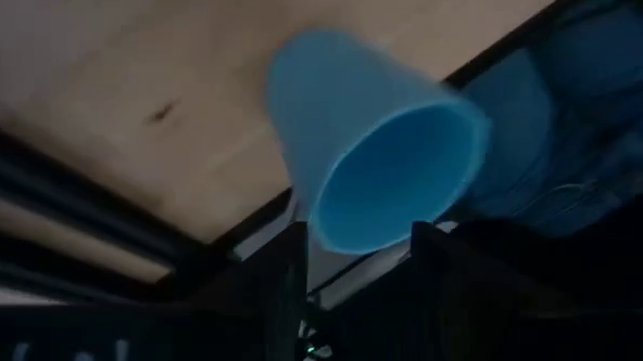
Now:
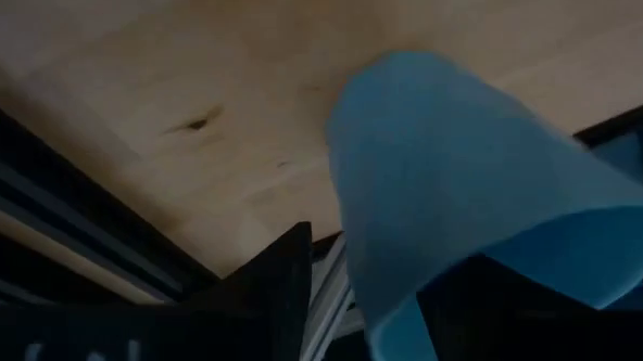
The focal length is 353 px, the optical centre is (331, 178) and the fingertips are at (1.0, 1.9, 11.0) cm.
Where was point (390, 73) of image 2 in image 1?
[299, 46]
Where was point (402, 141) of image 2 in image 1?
[307, 94]
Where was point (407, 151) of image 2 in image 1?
[311, 99]
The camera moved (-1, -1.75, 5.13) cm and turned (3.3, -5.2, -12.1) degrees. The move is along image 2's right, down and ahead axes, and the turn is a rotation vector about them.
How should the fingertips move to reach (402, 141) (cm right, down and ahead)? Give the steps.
Match in image 1: (307, 94)
Lens distortion: small
Corrected for the turn = (307, 94) rotated by (-3.3, 5.2, 12.1) degrees = (355, 115)
Disparity in x = 355 - 402 = -47 px
Pixels from centre = 355 - 331 = 24 px
Depth = (focal length · move right - pixels from centre · move ahead) / disparity = (353 · (-1) - 24 · 5.13) / (-47) = (-353 - 123.12) / (-47) = -476.12 / (-47) = 10.1 cm
Right of the camera = (x - centre x) · depth / focal length = (402 - 331) · 10.1 / 353 = 2.0 cm
Down from the camera = (y - centre y) · depth / focal length = (141 - 178) · 10.1 / 353 = -1.1 cm
Offset = (right, down, depth) - fingertips = (2.0, -1.1, 10.1) - (1.0, 1.9, 11.0) = (1.0, -3.0, -0.9) cm
Between the fingers? no
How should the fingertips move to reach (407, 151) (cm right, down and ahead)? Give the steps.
Match in image 1: (311, 99)
Lens distortion: small
Corrected for the turn = (311, 99) rotated by (-3.3, 5.2, 12.1) degrees = (358, 121)
Disparity in x = 358 - 407 = -49 px
Pixels from centre = 358 - 331 = 27 px
Depth = (focal length · move right - pixels from centre · move ahead) / disparity = (353 · (-1) - 27 · 5.13) / (-49) = (-353 - 138.51) / (-49) = -491.51 / (-49) = 10.0 cm
Right of the camera = (x - centre x) · depth / focal length = (407 - 331) · 10.0 / 353 = 2.2 cm
Down from the camera = (y - centre y) · depth / focal length = (151 - 178) · 10.0 / 353 = -0.8 cm
Offset = (right, down, depth) - fingertips = (2.2, -0.8, 10.0) - (1.0, 1.9, 11.0) = (1.2, -2.7, -1.0) cm
Between the fingers? no
